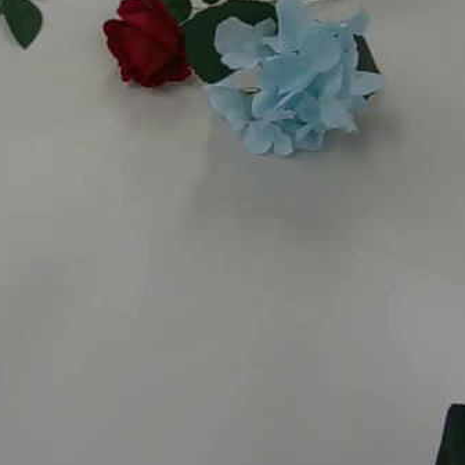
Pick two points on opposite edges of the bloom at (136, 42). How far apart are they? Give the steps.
Actual size ≈ 7.0 cm
Edge pixels: (109, 49), (182, 33)
Apparent size = sqrt((182 - 109)^2 + (49 - 33)^2) = 75 px
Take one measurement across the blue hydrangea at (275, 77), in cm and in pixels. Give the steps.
Actual size ≈ 13.1 cm
Edge pixels: (207, 94), (358, 57)
Apparent size = sqrt((358 - 207)^2 + (94 - 57)^2) = 155 px
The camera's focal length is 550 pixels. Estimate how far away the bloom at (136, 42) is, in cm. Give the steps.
Distance = focal length * actual size / apparent size = 550 * 7.0 / 75 = 51.3 cm
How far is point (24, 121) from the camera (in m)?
0.494
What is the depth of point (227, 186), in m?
0.476
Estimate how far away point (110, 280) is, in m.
0.414
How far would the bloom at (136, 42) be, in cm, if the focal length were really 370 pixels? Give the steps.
Distance = focal length * actual size / apparent size = 370 * 7.0 / 75 = 34.5 cm
